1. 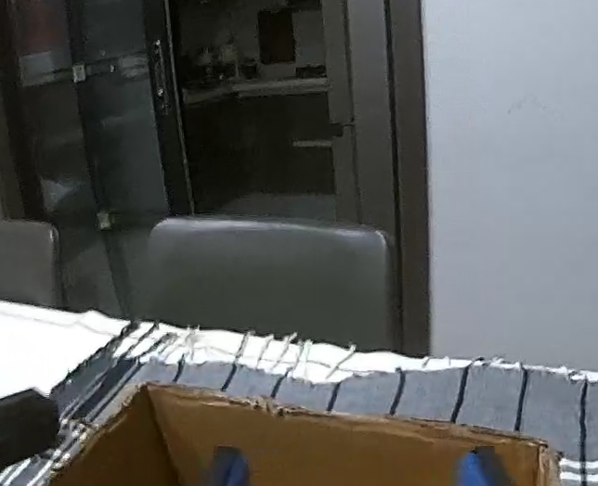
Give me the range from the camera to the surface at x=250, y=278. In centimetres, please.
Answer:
71.7 cm
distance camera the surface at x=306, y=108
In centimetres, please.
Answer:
343.5 cm
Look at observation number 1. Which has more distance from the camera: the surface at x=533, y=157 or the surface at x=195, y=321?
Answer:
the surface at x=533, y=157
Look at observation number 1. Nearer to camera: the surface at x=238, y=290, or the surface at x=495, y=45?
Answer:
the surface at x=238, y=290
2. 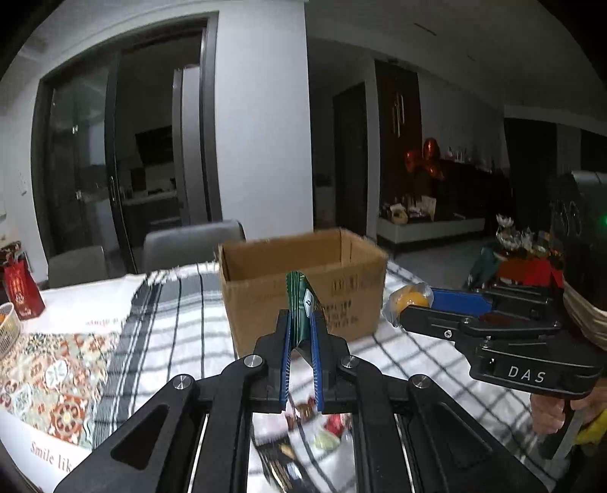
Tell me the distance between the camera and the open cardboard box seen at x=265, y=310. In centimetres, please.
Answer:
28.4 cm
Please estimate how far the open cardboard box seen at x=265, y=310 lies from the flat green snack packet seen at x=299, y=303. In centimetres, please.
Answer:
16.5 cm
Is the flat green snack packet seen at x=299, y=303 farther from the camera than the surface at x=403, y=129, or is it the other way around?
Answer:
the surface at x=403, y=129
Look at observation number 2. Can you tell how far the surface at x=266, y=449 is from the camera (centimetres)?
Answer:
19.3 cm
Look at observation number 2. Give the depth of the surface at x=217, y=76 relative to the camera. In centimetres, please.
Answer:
102.0 cm
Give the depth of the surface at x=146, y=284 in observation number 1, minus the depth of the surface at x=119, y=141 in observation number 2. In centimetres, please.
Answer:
-162.9 cm
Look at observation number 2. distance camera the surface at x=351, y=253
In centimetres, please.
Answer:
42.4 cm
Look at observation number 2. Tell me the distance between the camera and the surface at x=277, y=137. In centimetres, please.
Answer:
128.8 cm
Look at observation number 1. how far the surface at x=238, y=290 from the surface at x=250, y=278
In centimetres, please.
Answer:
2.2 cm
